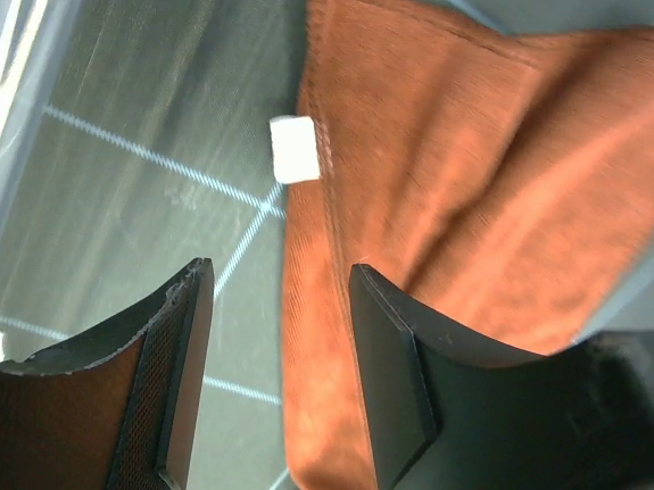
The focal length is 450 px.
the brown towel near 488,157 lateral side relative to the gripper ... right
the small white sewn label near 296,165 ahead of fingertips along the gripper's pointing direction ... 0.05 m
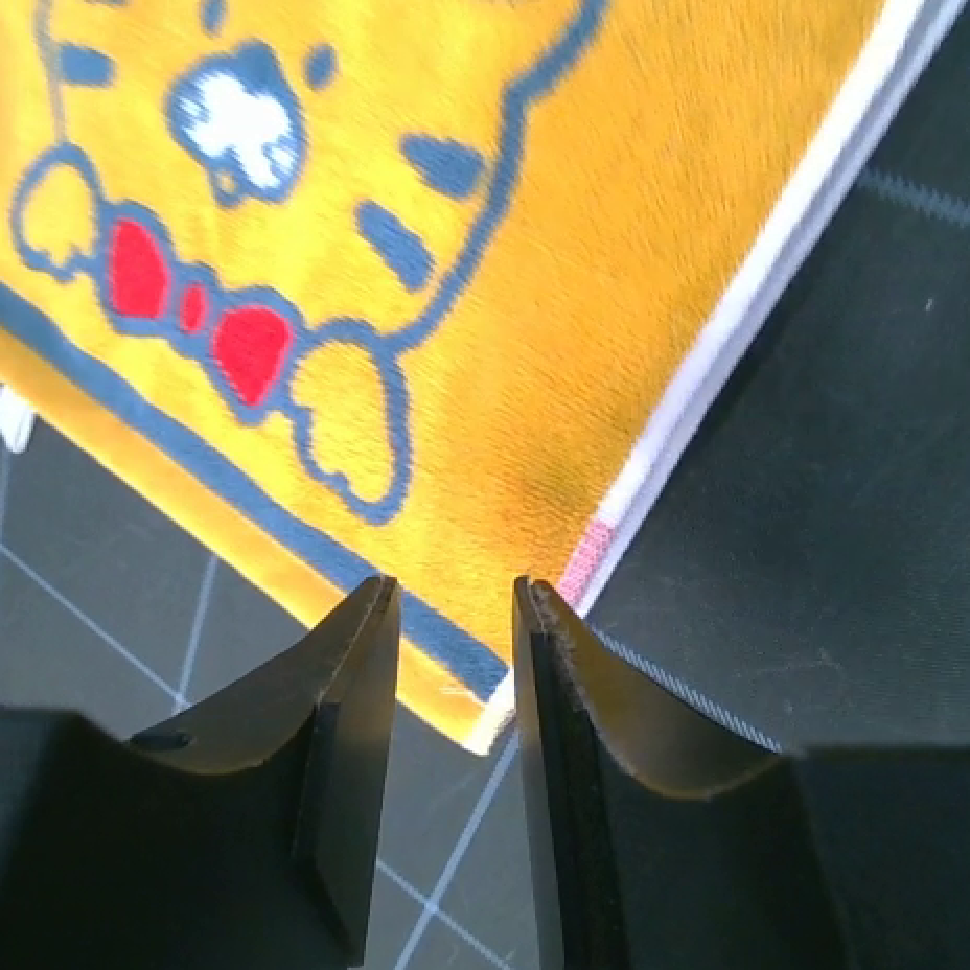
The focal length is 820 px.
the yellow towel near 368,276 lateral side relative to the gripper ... left
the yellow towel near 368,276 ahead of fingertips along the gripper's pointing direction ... 0.08 m
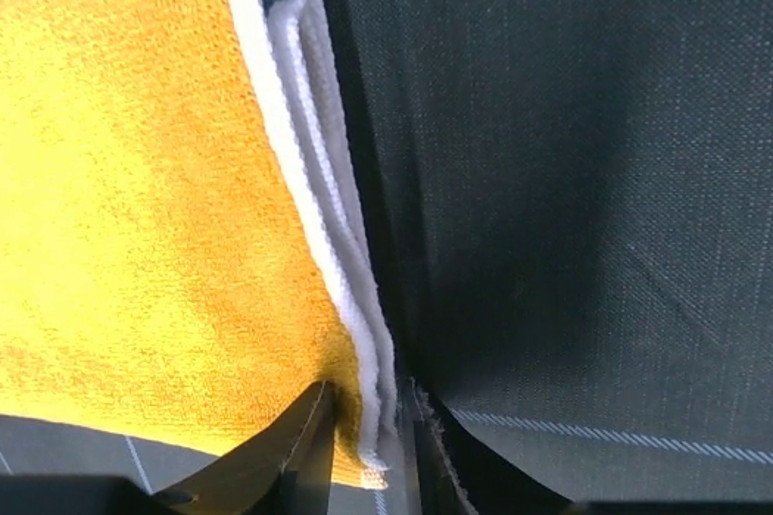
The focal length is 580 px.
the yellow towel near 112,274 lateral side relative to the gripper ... left
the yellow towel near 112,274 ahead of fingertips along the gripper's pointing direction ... 0.03 m
